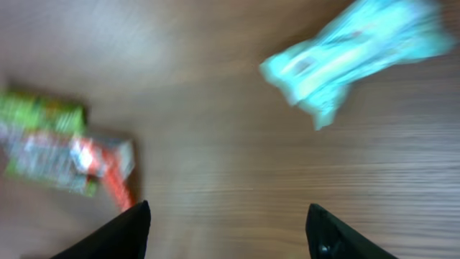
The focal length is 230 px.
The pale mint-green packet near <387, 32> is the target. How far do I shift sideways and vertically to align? 11.6 cm right, then 6.5 cm up.
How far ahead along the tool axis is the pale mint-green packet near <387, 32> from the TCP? 11.2 cm.
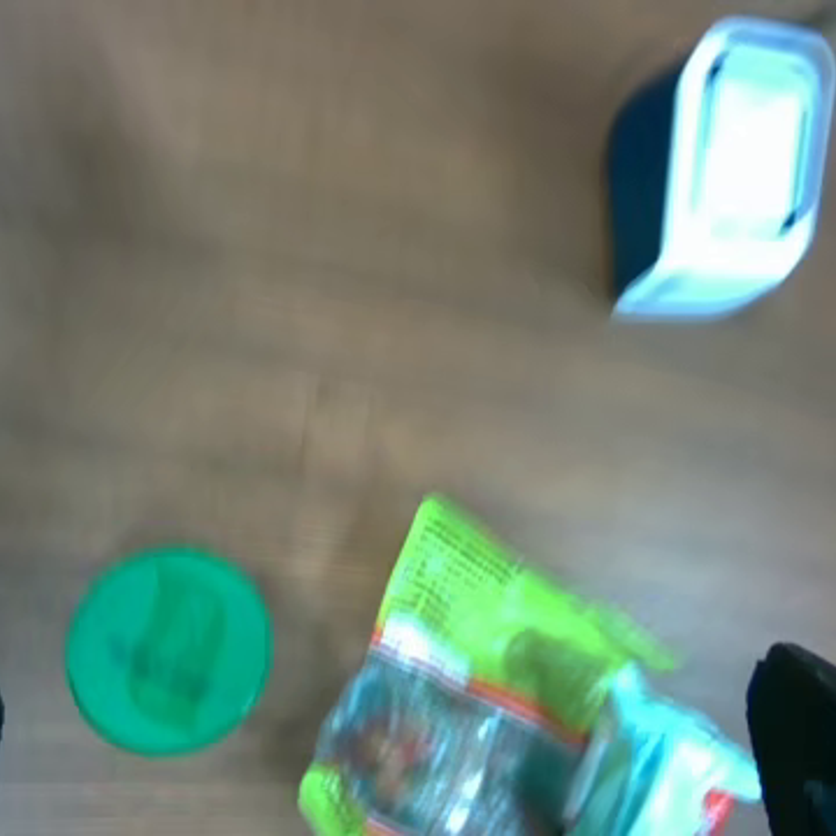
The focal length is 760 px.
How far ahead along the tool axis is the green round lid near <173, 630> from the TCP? 11.9 cm.
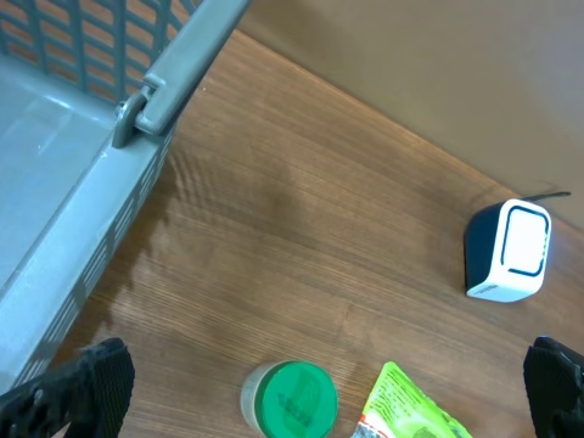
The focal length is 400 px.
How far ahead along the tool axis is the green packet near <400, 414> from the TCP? 21.1 cm.
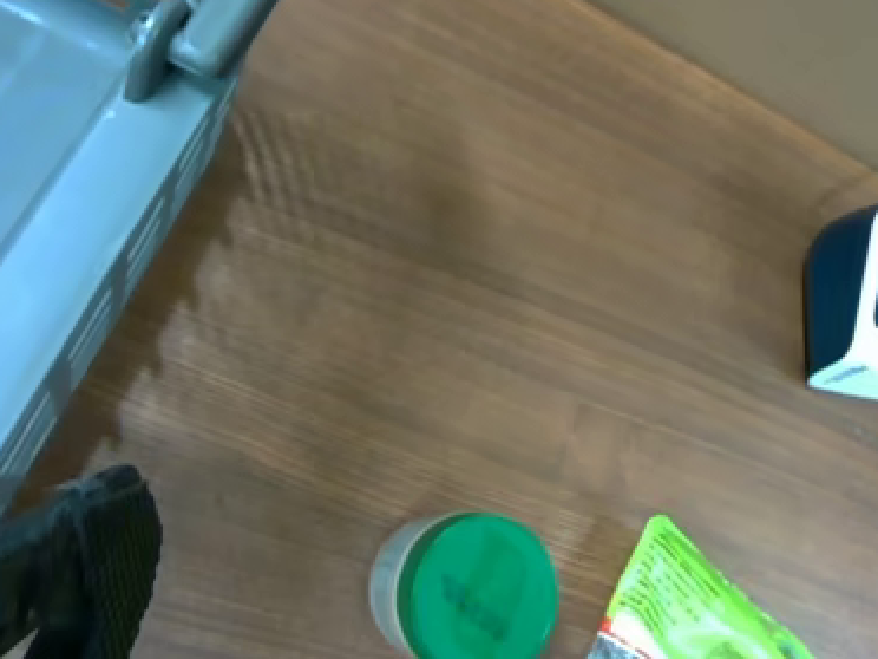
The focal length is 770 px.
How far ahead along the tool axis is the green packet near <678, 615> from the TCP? 21.1 cm.
